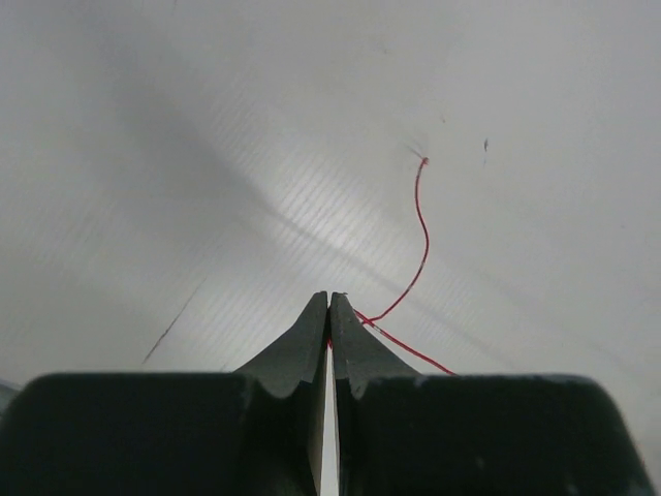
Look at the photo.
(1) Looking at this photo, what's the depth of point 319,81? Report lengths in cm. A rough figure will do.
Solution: 21cm
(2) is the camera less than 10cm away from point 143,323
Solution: Nope
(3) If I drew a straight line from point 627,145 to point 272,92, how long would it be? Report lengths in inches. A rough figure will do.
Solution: 10in
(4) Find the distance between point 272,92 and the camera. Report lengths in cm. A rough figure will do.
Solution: 21cm
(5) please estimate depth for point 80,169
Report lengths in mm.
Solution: 204mm
